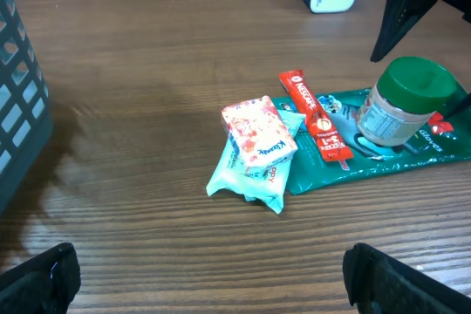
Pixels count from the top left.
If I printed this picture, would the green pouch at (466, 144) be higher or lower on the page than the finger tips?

The green pouch at (466, 144) is higher in the picture.

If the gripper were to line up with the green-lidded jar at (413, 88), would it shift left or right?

The answer is right.

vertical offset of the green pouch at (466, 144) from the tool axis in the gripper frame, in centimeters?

The gripper should go 6.6 cm down.

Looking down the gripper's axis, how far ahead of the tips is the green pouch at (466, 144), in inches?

Still 9.7 in.

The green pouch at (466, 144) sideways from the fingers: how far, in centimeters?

It's 30.9 cm right.

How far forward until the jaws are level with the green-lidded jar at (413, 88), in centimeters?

About 20.9 cm, forward only.

